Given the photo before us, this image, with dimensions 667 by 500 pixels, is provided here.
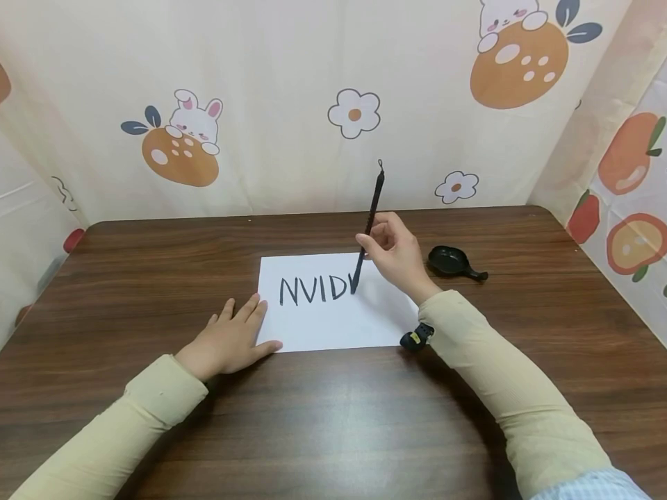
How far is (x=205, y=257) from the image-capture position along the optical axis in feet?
2.010

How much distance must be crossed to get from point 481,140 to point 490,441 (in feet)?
1.754

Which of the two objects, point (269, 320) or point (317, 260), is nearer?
point (269, 320)

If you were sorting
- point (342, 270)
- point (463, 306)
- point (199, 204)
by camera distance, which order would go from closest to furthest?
point (463, 306) < point (342, 270) < point (199, 204)

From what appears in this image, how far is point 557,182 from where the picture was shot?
2.152 ft

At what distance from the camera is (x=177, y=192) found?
0.652 meters

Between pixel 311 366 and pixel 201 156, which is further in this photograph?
pixel 201 156

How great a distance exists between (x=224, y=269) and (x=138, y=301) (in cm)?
14.7

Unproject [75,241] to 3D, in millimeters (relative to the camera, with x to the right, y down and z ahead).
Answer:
(-521, -19, 642)

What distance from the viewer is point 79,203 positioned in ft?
2.129

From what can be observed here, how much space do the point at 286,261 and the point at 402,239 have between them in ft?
0.834

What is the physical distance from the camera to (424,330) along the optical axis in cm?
41.7

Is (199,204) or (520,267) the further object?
(199,204)

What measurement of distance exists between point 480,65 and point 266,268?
1.660 feet

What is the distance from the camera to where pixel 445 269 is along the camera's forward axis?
1.886ft

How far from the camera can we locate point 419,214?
2.566 ft

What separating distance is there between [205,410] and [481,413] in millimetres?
360

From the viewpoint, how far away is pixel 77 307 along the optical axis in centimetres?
52.2

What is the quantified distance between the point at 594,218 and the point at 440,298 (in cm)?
41.7

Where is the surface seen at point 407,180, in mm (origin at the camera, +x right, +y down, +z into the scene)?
(149, -156, 656)

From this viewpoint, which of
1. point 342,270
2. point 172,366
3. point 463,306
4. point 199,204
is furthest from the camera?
point 199,204

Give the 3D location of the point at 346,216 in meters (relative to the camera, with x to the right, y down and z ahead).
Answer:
(0.028, -0.079, 0.692)

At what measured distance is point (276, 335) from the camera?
19.53 inches
